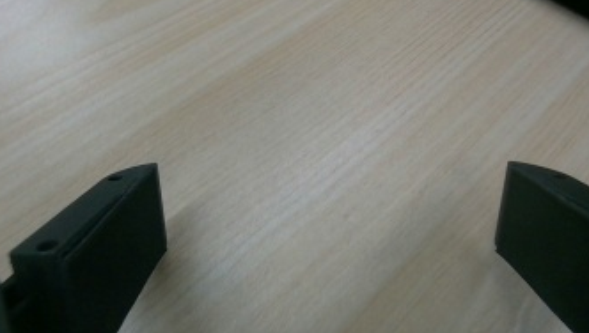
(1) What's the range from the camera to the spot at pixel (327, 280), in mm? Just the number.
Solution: 105
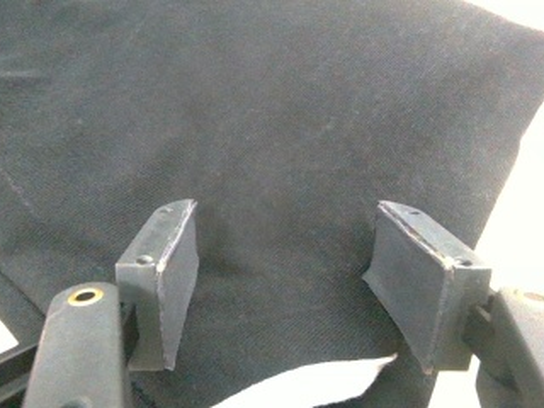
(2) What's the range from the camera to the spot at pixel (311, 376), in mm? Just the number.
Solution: 104
